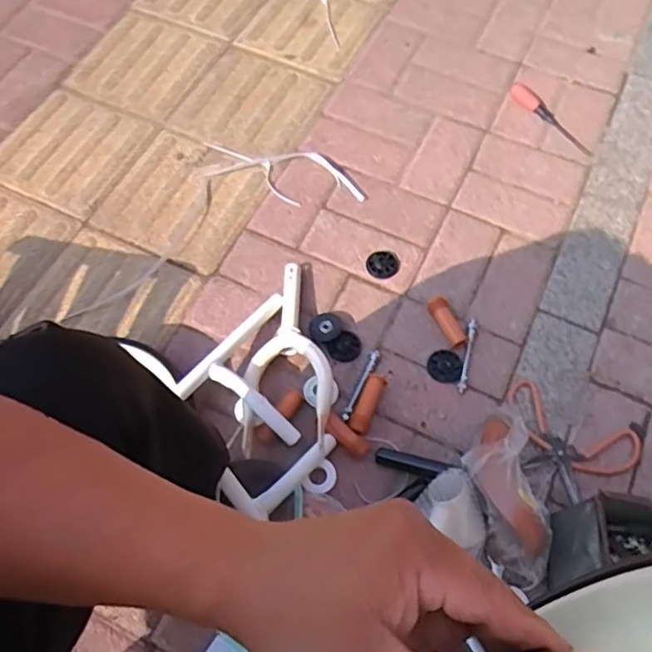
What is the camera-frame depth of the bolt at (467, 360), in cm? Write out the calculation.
Opposite edges: (473, 318), (461, 394)
Real span parallel to the image plane ≈ 11.8 cm
Span in the image = √((473 - 461)² + (394 - 318)²) = 77 px
Focal length ≈ 590 px
Distance from the camera = focal length × real span / span in the image = 590 × 11.8 / 77 = 90.4 cm
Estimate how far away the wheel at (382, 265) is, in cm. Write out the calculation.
Opposite edges: (365, 265), (400, 265)
Real span parallel to the image plane ≈ 5.8 cm
Span in the image = 400 - 365 = 35 px
Distance from the camera = focal length × real span / span in the image = 590 × 5.8 / 35 = 97.8 cm
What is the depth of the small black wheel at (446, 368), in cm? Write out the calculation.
Opposite edges: (426, 366), (462, 366)
Real span parallel to the image plane ≈ 5.5 cm
Span in the image = 462 - 426 = 36 px
Distance from the camera = focal length × real span / span in the image = 590 × 5.5 / 36 = 90.1 cm
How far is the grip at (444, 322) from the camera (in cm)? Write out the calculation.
Opposite edges: (432, 298), (461, 346)
Real span parallel to the image plane ≈ 8.6 cm
Span in the image = √((461 - 432)² + (346 - 298)²) = 56 px
Distance from the camera = focal length × real span / span in the image = 590 × 8.6 / 56 = 90.6 cm
